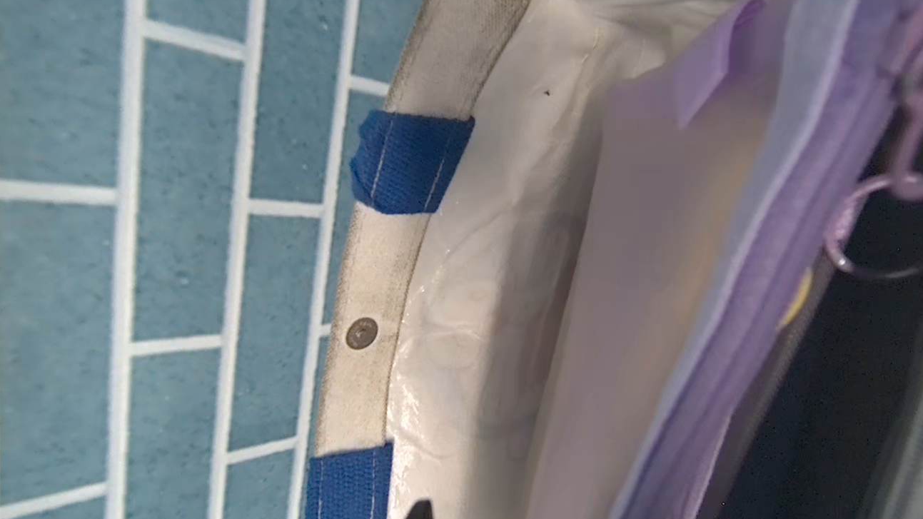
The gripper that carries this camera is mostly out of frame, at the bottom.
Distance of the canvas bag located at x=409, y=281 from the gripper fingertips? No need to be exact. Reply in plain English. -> It's 12 centimeters.
